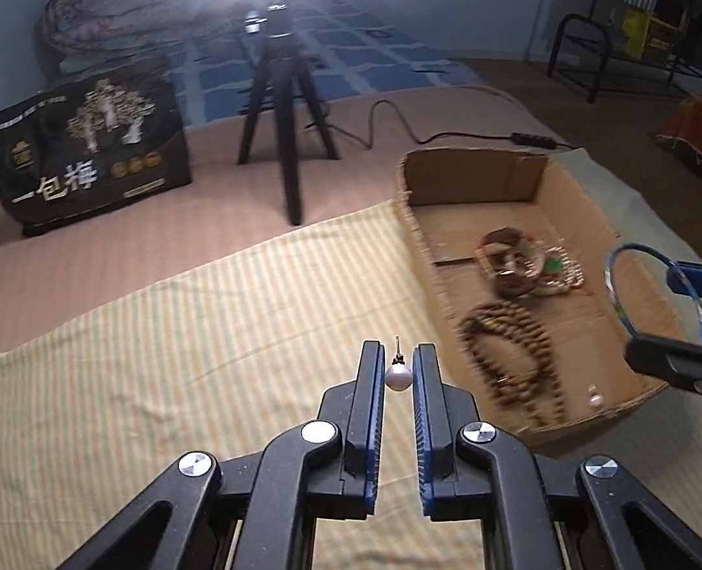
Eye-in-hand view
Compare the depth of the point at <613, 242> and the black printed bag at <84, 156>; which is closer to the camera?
The point at <613, 242>
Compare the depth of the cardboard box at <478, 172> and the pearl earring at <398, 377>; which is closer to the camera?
The pearl earring
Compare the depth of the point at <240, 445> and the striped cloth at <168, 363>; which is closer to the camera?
The point at <240, 445>
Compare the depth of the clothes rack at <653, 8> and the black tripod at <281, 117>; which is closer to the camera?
The black tripod
